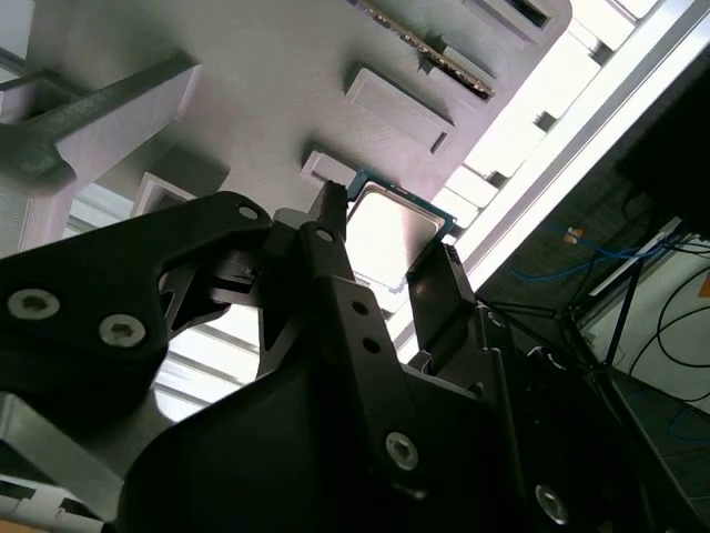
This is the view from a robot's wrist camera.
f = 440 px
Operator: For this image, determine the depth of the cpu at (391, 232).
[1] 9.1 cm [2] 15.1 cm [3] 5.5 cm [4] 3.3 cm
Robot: 2
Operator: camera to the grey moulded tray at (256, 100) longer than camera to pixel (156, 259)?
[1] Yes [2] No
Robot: 1
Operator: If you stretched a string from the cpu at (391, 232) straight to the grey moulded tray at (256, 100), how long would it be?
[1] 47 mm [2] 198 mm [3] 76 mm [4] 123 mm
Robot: 4
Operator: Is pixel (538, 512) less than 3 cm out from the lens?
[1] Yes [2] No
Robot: 2
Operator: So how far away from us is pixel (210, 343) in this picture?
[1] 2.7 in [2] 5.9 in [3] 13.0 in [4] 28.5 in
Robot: 3
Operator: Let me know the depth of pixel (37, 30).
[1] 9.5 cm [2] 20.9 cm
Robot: 2
